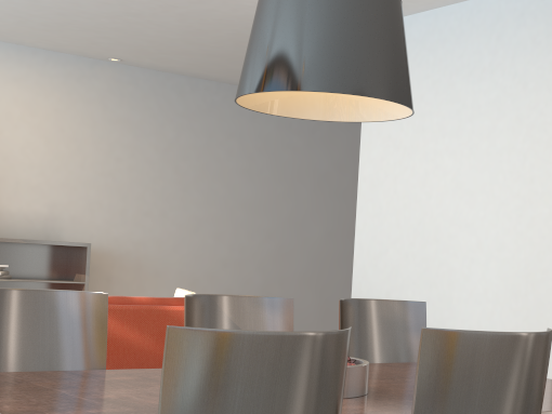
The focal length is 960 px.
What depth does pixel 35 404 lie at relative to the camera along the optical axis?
2.47 meters

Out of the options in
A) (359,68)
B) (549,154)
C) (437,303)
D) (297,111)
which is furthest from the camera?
(437,303)

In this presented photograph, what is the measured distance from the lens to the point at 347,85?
110 inches

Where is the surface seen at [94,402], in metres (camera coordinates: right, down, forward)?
(-0.47, 0.51, 2.55)

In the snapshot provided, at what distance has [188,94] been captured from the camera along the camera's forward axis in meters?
11.2

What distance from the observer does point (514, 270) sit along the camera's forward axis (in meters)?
6.58

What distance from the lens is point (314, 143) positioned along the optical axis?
12.2 metres

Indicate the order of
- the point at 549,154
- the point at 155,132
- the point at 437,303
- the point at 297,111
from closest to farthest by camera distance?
the point at 297,111
the point at 549,154
the point at 437,303
the point at 155,132

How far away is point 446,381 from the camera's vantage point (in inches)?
92.0

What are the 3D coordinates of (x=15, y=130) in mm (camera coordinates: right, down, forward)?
(-2639, -774, 10165)

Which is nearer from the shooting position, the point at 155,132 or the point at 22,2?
the point at 22,2

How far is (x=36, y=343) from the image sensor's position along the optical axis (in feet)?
10.8

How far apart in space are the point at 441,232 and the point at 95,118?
15.7 ft

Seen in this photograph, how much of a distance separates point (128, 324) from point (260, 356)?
3.69 meters

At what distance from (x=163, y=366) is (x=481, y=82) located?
5.48 metres

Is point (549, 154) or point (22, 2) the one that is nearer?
point (549, 154)

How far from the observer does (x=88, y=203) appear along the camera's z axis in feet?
34.7

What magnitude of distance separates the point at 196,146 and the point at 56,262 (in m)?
2.15

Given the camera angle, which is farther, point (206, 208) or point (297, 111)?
point (206, 208)

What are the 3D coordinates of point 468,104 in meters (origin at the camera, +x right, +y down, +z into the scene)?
(1.43, -0.77, 7.12)

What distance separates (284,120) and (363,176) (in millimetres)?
3968

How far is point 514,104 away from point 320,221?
5698 millimetres

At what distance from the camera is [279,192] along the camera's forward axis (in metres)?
11.9
